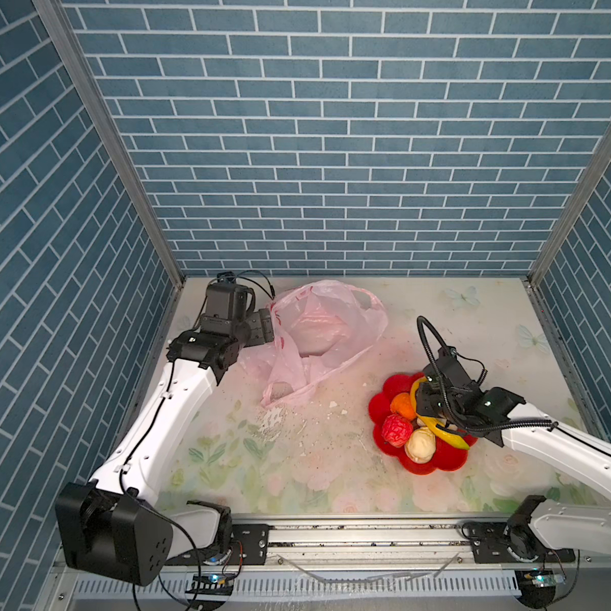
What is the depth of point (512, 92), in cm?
83.5
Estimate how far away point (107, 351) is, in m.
0.901
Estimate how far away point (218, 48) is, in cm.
77.0
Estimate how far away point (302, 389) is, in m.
0.858
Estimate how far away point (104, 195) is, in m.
0.897
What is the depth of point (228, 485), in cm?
82.8
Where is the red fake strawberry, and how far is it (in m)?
(396, 428), 0.833 m
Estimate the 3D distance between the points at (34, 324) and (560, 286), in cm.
132.3
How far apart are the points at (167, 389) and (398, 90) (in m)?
0.767
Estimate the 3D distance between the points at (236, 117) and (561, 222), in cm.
93.8
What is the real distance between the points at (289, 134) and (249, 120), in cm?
9.6
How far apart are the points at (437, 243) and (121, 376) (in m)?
0.963
